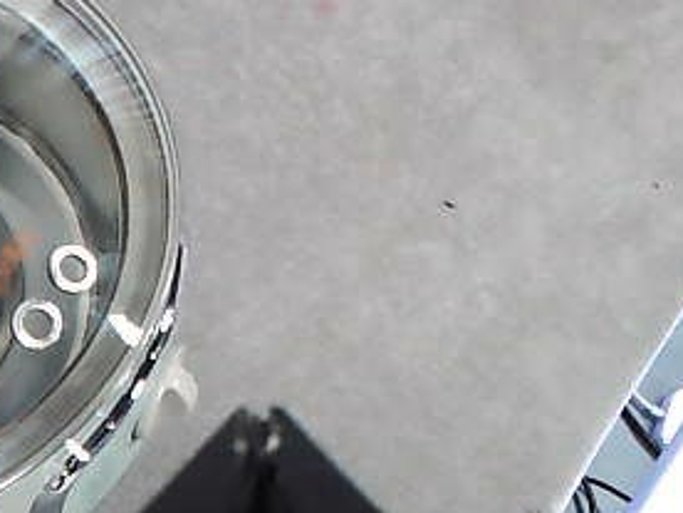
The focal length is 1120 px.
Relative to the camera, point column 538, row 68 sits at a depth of sixty-four centimetres.
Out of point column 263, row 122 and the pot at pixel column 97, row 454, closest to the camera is the pot at pixel column 97, row 454.
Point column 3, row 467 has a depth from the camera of thirty-three centimetres.
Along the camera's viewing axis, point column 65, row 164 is forty-five centimetres out.
